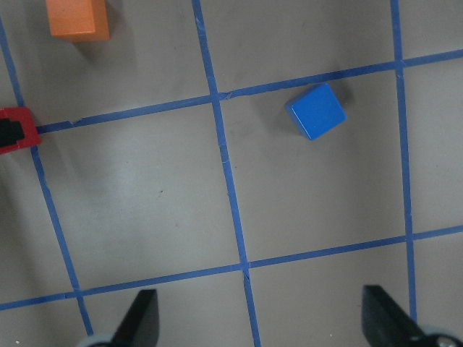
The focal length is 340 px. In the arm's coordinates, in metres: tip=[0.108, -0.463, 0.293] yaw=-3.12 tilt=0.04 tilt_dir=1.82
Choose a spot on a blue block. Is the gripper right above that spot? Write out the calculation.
Blue block: pixel (315, 111)
Spot straight below the gripper: (240, 182)
Error right in the image ≈ 0.087 m
Error up in the image ≈ 0.091 m
Image right, in the arm's axes = (cos(yaw), sin(yaw)) = (cos(-3.12), sin(-3.12)) = (-1.000, -0.022)
Image up, in the arm's axes = (-sin(yaw), cos(yaw)) = (0.022, -1.000)
Move = error right · image right + error up · image up = 0.087 · (-1.000, -0.022) + 0.091 · (0.022, -1.000) = (-0.085, -0.093) m
New position = tip + move = (0.108, -0.463) + (-0.085, -0.093) = (0.023, -0.556) m
Length of the move = √((-0.085)² + (-0.093)²) = 0.126 m
Lined up (within 0.02 m)? 0.126 ≥ 0.02, so no
